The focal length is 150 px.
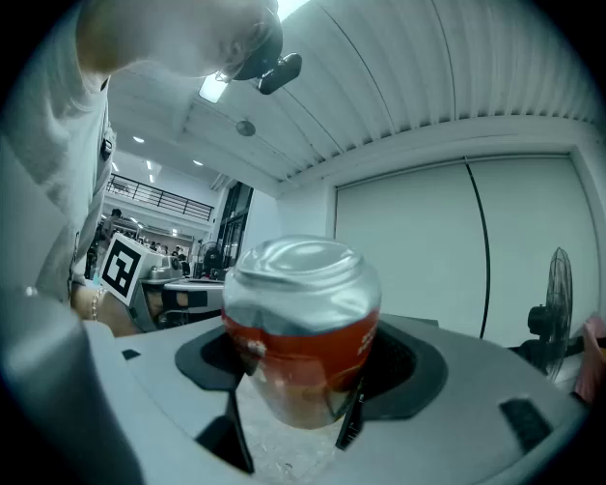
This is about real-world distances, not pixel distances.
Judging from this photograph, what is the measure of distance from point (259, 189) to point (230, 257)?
2.705 meters

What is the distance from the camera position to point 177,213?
187.86 inches

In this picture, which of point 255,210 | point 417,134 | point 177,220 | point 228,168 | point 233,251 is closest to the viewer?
point 417,134

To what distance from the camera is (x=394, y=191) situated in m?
1.434

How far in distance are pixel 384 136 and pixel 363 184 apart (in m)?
0.619

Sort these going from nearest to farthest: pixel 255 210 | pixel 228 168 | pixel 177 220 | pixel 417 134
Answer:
1. pixel 417 134
2. pixel 228 168
3. pixel 255 210
4. pixel 177 220

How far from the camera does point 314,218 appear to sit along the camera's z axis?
1.901 m

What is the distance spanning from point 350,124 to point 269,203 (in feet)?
6.246

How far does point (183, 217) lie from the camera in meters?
4.937

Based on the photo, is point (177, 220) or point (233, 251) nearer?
point (233, 251)

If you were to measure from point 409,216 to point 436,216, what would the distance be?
0.880 feet

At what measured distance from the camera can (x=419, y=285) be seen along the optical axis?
112.6cm

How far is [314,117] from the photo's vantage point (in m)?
1.261

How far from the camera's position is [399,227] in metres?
1.343

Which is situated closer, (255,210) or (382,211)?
(382,211)

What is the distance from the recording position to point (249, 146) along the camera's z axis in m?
1.665

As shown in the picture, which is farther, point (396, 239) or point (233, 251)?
point (233, 251)

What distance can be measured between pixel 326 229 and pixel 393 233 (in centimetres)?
76.1

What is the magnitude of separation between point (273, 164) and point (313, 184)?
2.184 ft

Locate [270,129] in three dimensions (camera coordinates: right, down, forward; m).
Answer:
(-0.375, -1.306, 1.439)

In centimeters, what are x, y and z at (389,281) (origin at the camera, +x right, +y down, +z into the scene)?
(87.1, 39.4, 132.6)

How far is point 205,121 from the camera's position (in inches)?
48.32

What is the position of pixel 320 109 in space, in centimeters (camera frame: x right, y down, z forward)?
(17.7, -132.9, 116.7)
